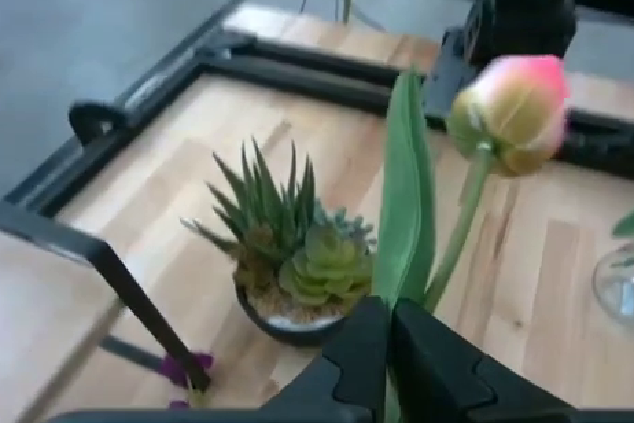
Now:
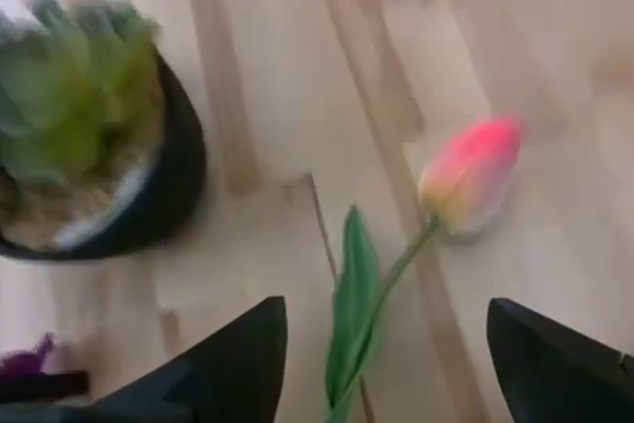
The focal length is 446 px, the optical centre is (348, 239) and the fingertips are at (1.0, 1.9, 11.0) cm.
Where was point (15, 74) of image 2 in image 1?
[314, 246]
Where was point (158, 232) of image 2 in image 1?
[306, 344]
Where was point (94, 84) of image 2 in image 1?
[345, 273]
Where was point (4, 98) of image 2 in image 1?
[304, 252]
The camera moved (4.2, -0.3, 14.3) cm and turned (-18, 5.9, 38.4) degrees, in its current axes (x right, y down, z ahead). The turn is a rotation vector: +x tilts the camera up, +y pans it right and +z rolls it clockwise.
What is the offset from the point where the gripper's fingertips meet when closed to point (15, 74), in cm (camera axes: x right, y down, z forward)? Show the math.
In image 1: (314, 246)
Lens distortion: small
Without the rotation = (314, 246) rotated by (18, -5.9, -38.4) degrees = (234, 148)
Parallax in x = 234 - 15 = 219 px
Pixels from centre = 234 - 348 = -114 px
Depth = (focal length × move right - pixels from centre × move ahead) / parallax = (446 × 4.2 - (-114) × 14.3) / 219 = (1873.2 - (-1630.2)) / 219 = 3503.4 / 219 = 16.0 cm
Right of the camera ≈ -12.1 cm
Down from the camera ≈ -6.0 cm
From the fingertips = (right, down, depth) - fingertips = (-12.1, -6.0, 16.0) - (1.0, 1.9, 11.0) = (-13.1, -7.9, 5.0) cm
Would closing now pinch that exact spot? no
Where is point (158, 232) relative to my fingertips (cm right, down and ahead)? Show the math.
In image 1: (306, 344)
Lens distortion: small
Without the rotation = (306, 344) rotated by (18, -5.9, -38.4) degrees = (292, 230)
Parallax in x = 292 - 158 = 134 px
Pixels from centre = 292 - 348 = -56 px
Depth = (focal length × move right - pixels from centre × move ahead) / parallax = (446 × 4.2 - (-56) × 14.3) / 134 = (1873.2 - (-800.8)) / 134 = 2674 / 134 = 20.0 cm
Right of the camera = (x - centre x) × depth / focal length = (158 - 348) × 20.0 / 446 = -8.5 cm
Down from the camera = (y - centre y) × depth / focal length = (232 - 239) × 20.0 / 446 = -0.3 cm
From the fingertips = (right, down, depth) - fingertips = (-8.5, -0.3, 20.0) - (1.0, 1.9, 11.0) = (-9.5, -2.2, 9.0) cm
Would closing now pinch that exact spot? no
